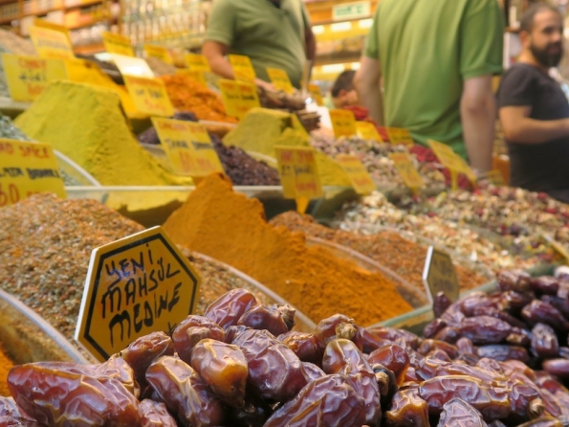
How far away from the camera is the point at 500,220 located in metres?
2.65

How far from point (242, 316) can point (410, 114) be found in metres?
3.07

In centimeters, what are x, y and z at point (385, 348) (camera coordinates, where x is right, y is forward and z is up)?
(11, 74, -15)

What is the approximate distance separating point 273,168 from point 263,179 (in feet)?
0.50

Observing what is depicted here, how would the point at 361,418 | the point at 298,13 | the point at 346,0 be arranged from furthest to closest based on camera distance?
the point at 346,0, the point at 298,13, the point at 361,418

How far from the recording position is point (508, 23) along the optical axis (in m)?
5.71

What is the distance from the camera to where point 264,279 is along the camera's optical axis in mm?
1417

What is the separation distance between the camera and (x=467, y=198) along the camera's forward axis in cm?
278

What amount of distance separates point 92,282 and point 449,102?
3021mm

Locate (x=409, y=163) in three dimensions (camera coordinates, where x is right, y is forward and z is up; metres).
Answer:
(0.51, 2.75, 0.21)

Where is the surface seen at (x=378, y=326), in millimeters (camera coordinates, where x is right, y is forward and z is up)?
(160, 1137, -195)

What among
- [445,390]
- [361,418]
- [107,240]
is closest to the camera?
[361,418]

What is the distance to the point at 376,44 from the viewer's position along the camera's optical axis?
3.81 meters

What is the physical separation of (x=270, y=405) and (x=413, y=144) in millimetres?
2894

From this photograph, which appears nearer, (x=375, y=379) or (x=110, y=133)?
(x=375, y=379)

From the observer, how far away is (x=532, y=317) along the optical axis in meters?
1.34

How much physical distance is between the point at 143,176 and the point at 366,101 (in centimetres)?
245

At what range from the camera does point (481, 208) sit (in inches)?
107

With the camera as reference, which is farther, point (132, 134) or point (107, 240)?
point (132, 134)

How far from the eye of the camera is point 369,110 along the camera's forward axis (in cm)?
404

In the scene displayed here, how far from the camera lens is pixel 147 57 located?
11.4ft

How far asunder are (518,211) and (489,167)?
2.74 feet

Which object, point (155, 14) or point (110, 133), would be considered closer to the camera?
point (110, 133)
